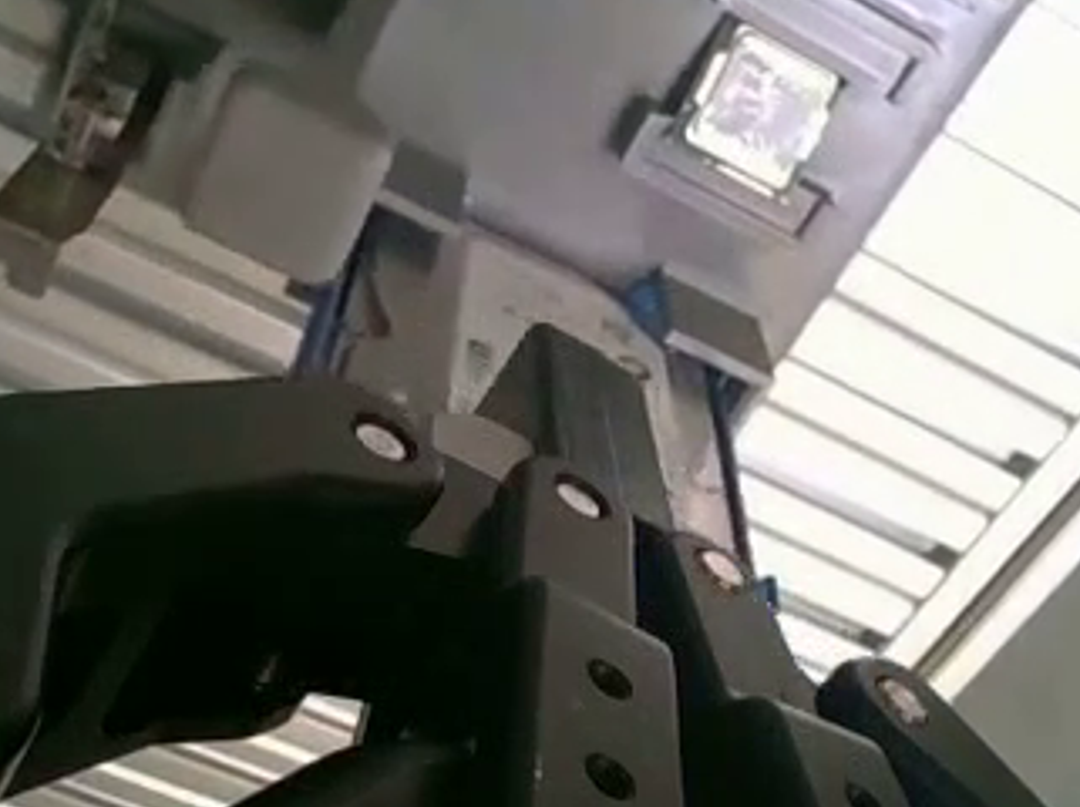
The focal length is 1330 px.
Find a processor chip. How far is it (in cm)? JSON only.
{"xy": [762, 102], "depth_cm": 33.8}
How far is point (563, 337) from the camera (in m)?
0.16
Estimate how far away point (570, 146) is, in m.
0.35
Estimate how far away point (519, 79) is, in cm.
34.3
